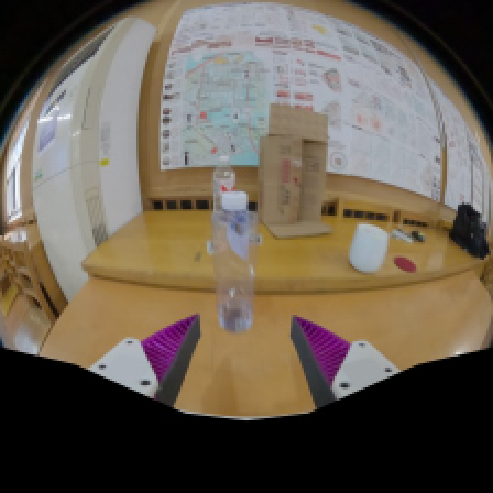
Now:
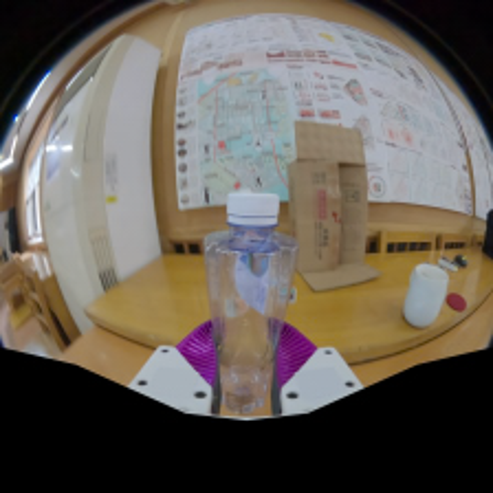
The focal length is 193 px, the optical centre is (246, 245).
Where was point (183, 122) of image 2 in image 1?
[170, 93]
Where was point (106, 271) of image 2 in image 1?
[98, 227]
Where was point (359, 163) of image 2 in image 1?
[322, 141]
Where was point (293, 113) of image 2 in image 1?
[271, 93]
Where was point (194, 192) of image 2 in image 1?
[175, 155]
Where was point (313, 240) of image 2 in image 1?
[277, 199]
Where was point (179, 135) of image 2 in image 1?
[165, 104]
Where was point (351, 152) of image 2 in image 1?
[315, 132]
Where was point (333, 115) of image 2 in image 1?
[306, 98]
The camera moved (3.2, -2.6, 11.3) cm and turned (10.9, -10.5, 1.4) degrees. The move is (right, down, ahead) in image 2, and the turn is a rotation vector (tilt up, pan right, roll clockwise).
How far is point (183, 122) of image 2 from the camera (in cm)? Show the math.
Same point in image 1: (170, 93)
Lens distortion: too large to triangulate
Depth by eye: about 64.5 cm
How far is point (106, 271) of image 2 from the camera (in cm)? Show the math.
Same point in image 1: (98, 227)
Lens distortion: too large to triangulate
Depth by eye: about 47.4 cm
